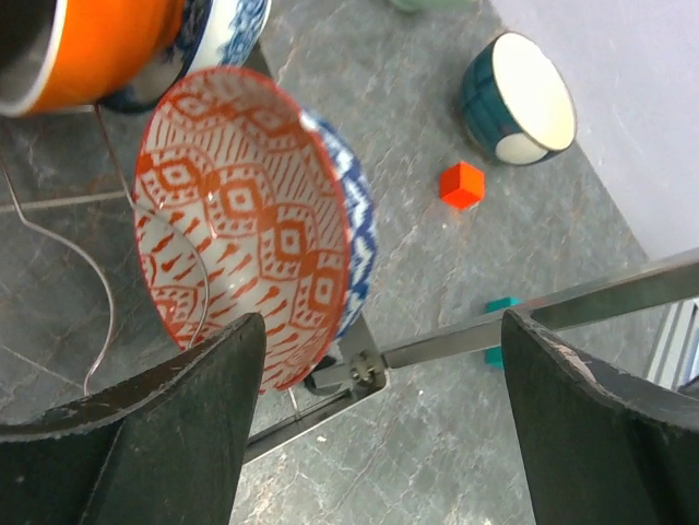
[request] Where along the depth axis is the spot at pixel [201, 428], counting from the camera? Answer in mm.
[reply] 99mm
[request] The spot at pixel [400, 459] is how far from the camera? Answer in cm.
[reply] 29.2cm
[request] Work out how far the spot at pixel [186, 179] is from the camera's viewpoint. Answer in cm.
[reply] 21.1cm
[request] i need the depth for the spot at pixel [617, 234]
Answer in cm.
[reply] 53.2cm
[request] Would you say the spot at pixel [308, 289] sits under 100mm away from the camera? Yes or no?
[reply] No
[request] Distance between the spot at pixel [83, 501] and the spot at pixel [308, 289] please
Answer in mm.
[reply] 151mm
